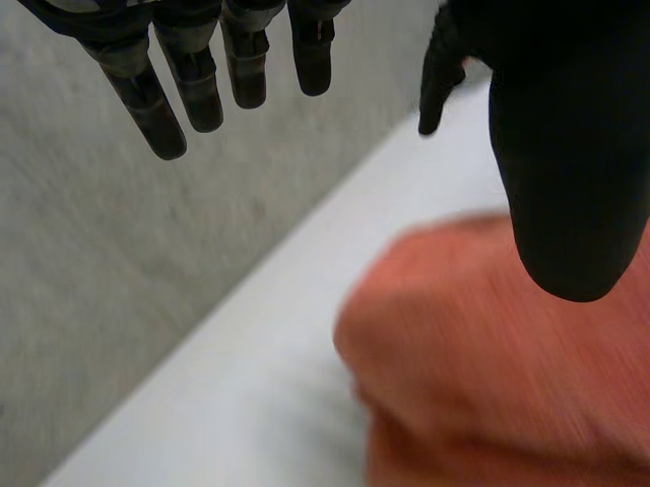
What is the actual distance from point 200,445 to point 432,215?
0.334 m

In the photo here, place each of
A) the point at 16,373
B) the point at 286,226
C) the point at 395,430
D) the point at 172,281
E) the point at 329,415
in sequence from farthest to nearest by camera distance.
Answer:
the point at 286,226 → the point at 172,281 → the point at 16,373 → the point at 329,415 → the point at 395,430

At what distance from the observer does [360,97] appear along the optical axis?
0.802 m

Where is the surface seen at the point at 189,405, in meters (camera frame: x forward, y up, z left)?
(0.429, -0.172, 0.148)

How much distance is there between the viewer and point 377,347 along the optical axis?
0.240 metres

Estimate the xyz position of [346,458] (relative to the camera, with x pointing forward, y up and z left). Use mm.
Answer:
(262, -140, -14)

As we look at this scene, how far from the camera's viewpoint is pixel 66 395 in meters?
0.504

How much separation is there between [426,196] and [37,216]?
1.587ft

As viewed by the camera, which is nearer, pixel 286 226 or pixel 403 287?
pixel 403 287

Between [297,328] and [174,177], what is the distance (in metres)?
0.313

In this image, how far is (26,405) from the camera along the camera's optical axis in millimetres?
480

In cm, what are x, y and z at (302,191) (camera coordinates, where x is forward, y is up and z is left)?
(71.7, 10.0, 4.3)

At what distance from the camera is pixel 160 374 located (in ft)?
1.772

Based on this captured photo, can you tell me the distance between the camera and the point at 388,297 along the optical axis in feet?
0.789

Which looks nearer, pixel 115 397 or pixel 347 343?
pixel 347 343

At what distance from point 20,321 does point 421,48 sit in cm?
91.5

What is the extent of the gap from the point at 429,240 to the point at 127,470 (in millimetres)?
375

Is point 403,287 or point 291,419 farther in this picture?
point 291,419

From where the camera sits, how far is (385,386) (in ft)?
0.774

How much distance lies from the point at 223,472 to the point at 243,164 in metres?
0.463

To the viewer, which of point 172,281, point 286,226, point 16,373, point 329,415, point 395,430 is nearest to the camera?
point 395,430

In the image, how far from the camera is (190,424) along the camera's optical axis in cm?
39.8

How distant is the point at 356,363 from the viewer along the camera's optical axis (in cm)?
25.1
